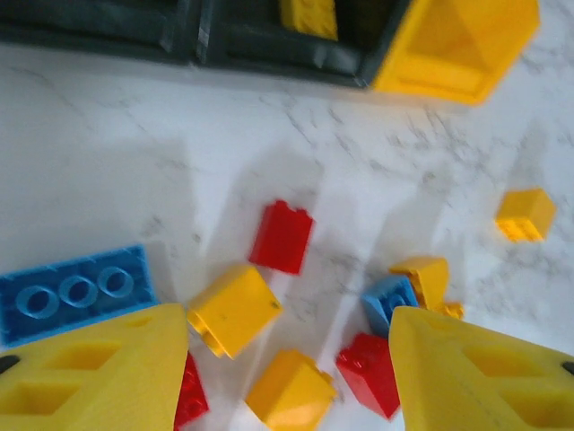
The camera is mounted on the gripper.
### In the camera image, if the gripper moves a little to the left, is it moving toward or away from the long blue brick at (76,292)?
toward

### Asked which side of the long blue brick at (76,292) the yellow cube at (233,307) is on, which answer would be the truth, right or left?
right

